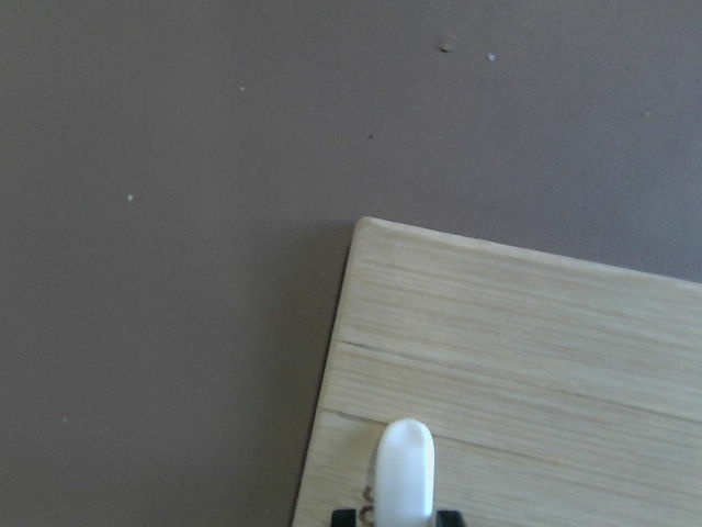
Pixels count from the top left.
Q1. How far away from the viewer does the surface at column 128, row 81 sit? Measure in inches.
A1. about 7.3 inches

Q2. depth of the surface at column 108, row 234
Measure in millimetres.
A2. about 188 millimetres

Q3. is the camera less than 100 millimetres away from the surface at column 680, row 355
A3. no

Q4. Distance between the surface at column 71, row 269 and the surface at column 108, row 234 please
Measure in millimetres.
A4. about 19 millimetres

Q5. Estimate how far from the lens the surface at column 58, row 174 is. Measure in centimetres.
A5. about 18.9 centimetres

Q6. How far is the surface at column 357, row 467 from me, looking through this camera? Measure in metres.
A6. about 0.164 metres

